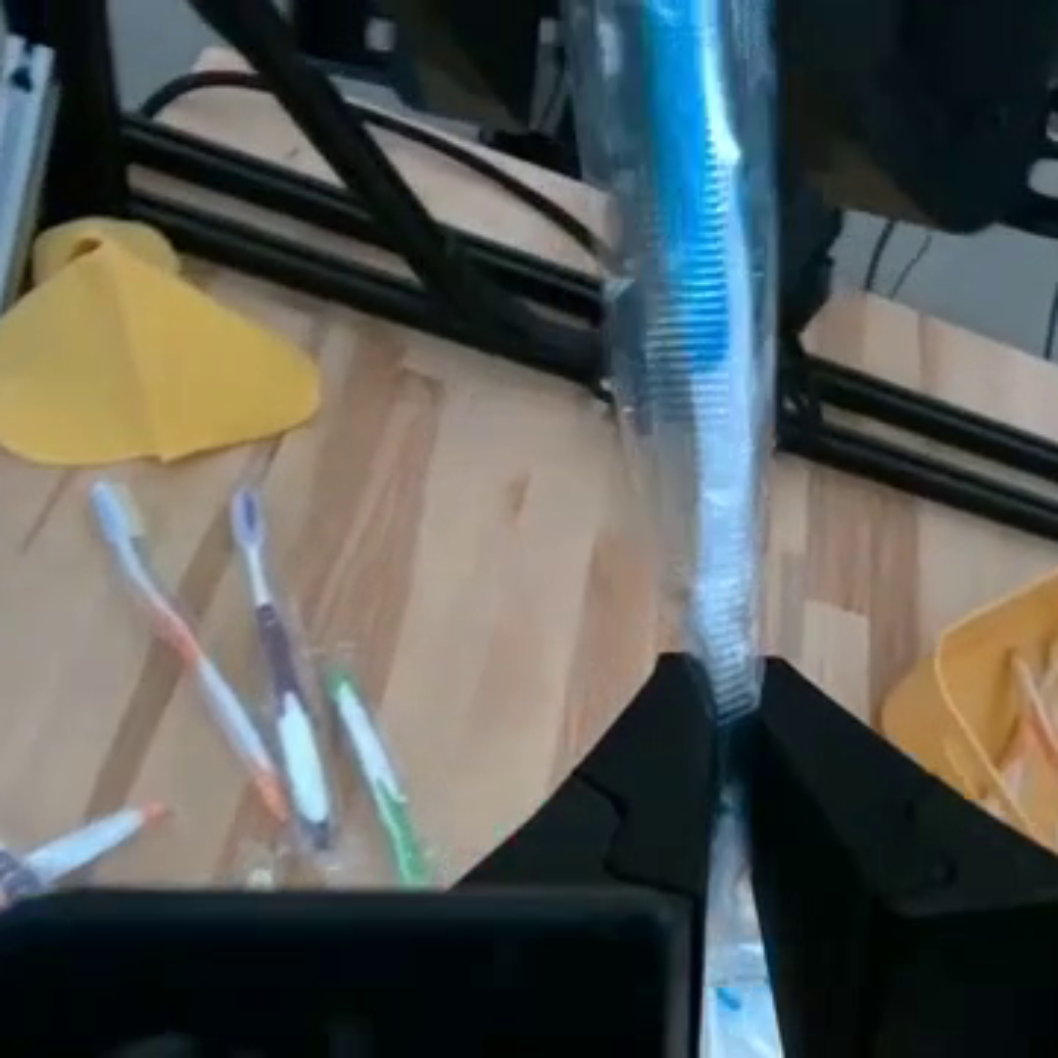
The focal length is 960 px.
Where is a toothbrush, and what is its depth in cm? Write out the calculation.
Location: (121, 530)
Endpoints: (96, 482), (283, 822)
Size in the image = sqrt((283 - 96)^2 + (822 - 482)^2) = 388 px
Real size ≈ 18.6 cm
Depth = focal length * real size / size in the image = 960 * 18.6 / 388 = 46.0 cm
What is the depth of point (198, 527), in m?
0.47
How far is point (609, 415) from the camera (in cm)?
59.3
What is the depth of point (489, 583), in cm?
50.8
